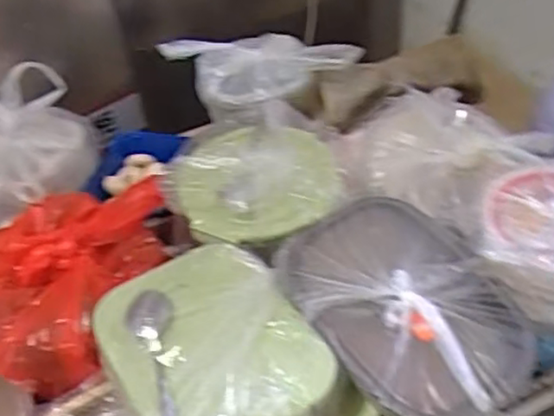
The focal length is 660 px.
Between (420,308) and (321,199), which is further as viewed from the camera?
(321,199)

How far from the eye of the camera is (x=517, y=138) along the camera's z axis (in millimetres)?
635

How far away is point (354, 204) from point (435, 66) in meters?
0.361

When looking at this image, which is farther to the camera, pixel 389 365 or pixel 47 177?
pixel 47 177

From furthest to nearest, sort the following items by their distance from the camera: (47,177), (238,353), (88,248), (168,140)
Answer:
(168,140) > (47,177) > (88,248) > (238,353)

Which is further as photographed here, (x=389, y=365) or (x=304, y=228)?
(x=304, y=228)

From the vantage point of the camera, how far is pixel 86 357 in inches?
22.68

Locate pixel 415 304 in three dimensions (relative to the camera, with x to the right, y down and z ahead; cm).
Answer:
(11.2, 7.7, 52.5)

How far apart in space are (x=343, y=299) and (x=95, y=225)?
273 mm

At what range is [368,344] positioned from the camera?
0.527 metres

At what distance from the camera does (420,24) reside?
1.131m

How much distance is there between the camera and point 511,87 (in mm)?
924

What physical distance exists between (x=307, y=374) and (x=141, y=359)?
0.433 ft

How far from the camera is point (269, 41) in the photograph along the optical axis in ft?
2.798

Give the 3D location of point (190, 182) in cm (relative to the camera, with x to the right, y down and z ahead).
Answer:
(-8.4, -2.4, 65.1)

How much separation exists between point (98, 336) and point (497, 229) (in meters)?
0.346

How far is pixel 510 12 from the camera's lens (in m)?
0.995

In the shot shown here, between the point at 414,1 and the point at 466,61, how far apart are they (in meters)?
0.273

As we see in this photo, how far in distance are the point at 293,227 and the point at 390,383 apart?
177 mm

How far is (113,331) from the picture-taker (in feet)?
1.806

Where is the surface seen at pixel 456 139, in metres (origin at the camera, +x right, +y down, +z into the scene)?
(0.181, -0.069, 0.655)

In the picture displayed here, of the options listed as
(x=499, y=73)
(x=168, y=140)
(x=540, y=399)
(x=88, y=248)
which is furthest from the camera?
(x=499, y=73)

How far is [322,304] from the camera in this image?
54.2 centimetres
